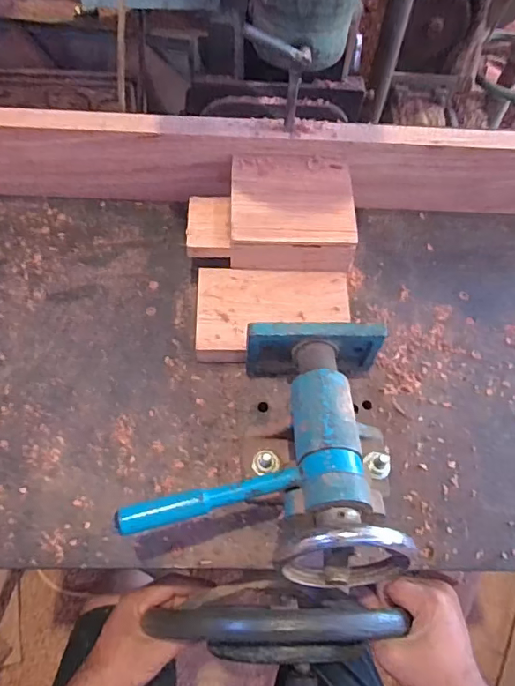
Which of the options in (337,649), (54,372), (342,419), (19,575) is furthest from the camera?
(19,575)

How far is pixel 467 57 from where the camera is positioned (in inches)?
42.55

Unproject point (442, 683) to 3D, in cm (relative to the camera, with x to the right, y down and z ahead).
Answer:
(14.4, 26.6, 38.8)

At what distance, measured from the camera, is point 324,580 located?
36.5cm

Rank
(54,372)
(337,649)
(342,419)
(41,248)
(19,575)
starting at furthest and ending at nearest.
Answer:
(19,575), (41,248), (54,372), (337,649), (342,419)

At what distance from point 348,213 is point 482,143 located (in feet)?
0.60

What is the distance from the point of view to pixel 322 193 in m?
0.53

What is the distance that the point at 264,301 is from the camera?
1.712ft

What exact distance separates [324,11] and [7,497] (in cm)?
48.6

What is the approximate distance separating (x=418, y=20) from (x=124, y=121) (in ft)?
2.62

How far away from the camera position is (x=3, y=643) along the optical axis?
93.2cm

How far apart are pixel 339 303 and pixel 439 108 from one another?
2.803 feet

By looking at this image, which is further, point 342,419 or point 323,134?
point 323,134

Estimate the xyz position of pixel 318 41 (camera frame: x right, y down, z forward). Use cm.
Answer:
(5.0, -24.8, 40.8)

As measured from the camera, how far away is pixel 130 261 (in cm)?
57.3

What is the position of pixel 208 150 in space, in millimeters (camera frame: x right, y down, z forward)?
(-53, -209, 538)

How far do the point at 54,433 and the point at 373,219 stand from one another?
0.43 metres

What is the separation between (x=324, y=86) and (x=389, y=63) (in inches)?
4.84

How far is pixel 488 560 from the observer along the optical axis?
0.43 metres

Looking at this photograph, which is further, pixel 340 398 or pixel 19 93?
pixel 19 93

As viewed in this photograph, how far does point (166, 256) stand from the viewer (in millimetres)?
573

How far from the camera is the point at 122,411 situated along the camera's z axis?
48.9 cm

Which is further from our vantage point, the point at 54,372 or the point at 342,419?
the point at 54,372
